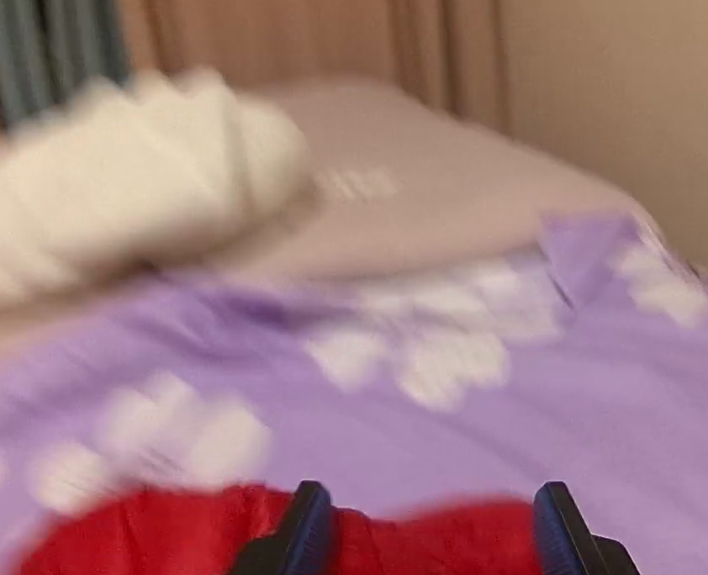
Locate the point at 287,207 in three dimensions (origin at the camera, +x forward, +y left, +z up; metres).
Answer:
(0.510, 0.066, 0.080)

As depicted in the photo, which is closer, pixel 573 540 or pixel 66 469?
pixel 573 540

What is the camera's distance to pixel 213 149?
1.476ft

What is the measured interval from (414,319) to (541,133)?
90.6cm

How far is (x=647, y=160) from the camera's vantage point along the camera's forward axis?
0.85 meters

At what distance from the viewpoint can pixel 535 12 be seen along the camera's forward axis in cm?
100.8

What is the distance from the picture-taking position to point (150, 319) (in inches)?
15.69

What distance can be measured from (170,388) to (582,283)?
343 millimetres

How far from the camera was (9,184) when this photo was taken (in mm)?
424

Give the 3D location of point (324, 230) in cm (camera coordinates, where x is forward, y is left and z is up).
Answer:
(48.3, 2.7, 5.3)

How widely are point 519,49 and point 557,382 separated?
3.413 feet

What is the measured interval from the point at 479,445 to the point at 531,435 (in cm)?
3.3

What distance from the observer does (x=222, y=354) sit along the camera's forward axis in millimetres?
386

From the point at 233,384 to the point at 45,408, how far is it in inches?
6.83

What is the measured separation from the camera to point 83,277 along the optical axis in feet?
1.46

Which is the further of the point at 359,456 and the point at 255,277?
the point at 255,277

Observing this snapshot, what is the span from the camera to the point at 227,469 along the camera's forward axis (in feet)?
0.95

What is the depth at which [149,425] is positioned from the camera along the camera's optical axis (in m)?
0.34

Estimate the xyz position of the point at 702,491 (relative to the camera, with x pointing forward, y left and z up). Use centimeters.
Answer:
(22.3, -19.0, -10.8)

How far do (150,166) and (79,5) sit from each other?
77.8 cm

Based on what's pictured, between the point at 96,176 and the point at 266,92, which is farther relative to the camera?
the point at 266,92

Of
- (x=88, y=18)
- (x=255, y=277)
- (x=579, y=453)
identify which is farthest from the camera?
(x=88, y=18)

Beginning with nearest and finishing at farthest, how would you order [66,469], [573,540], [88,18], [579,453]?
1. [573,540]
2. [579,453]
3. [66,469]
4. [88,18]
